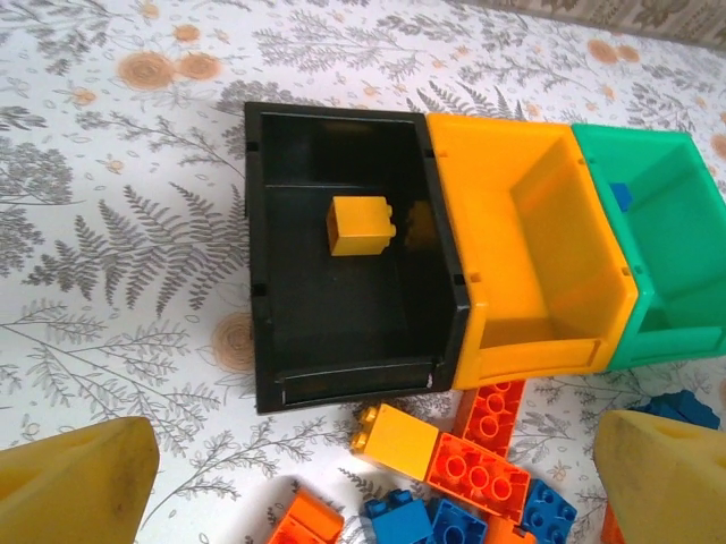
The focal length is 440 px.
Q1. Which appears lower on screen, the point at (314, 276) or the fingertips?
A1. The fingertips are lower in the picture.

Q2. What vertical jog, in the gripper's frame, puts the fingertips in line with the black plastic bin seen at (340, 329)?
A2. It's 9.7 cm down in the gripper's frame.

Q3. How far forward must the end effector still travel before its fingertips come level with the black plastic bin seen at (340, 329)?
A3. 18.9 cm along the approach axis.

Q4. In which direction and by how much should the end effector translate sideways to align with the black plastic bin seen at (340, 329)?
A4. Close to 2.0 cm left.

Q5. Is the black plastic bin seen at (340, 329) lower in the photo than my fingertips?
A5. No.

